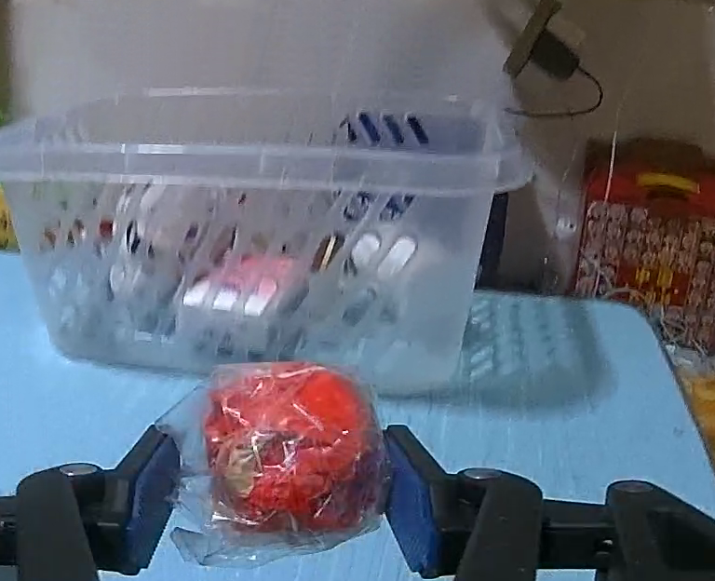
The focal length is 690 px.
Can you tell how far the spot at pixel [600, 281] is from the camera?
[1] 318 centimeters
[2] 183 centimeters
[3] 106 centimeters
3
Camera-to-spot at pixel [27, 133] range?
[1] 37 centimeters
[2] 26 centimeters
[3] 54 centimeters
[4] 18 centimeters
1
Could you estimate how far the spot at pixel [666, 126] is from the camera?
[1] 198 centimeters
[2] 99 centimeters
2
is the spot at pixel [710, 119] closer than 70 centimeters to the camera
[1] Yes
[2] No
2
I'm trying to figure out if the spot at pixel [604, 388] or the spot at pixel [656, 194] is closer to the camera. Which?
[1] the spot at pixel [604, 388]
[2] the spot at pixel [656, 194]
1
